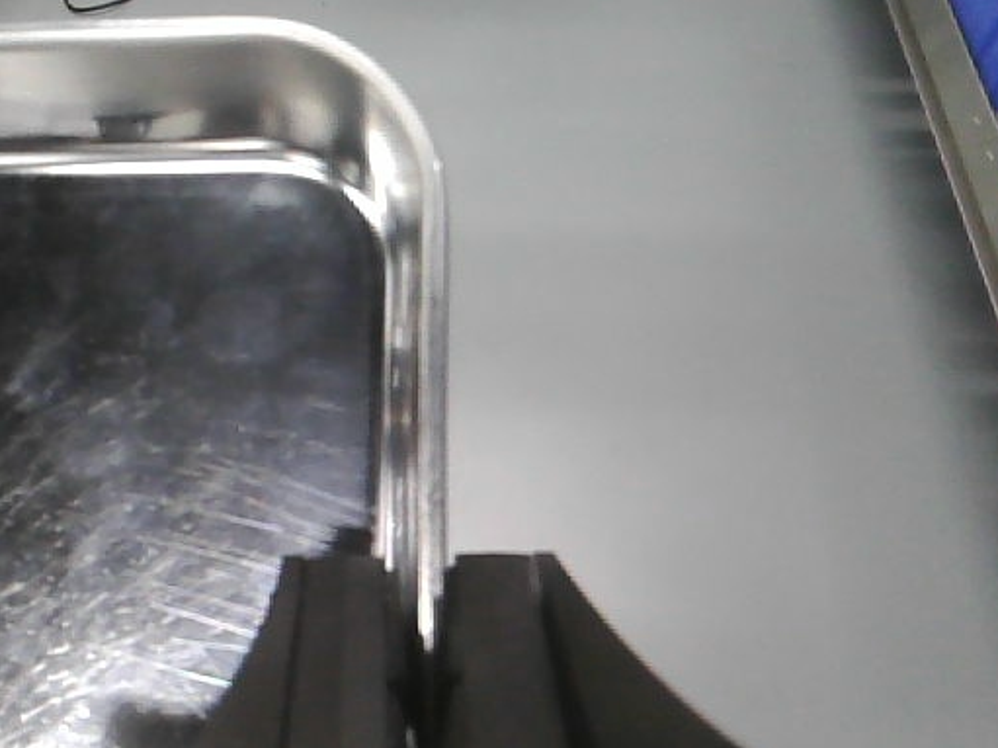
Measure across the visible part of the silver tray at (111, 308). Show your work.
True size: about 12.2 cm
Endpoints: (111, 24), (111, 723)
Apparent size = 723 - 24 = 699 px
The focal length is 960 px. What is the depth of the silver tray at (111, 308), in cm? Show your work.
Depth = focal length * true size / apparent size = 960 * 12.2 / 699 = 16.8 cm
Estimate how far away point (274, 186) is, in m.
0.184
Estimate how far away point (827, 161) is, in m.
1.499
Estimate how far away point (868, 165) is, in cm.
152.9
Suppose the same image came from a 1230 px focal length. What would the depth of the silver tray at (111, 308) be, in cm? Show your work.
Depth = focal length * true size / apparent size = 1230 * 12.2 / 699 = 21.5 cm
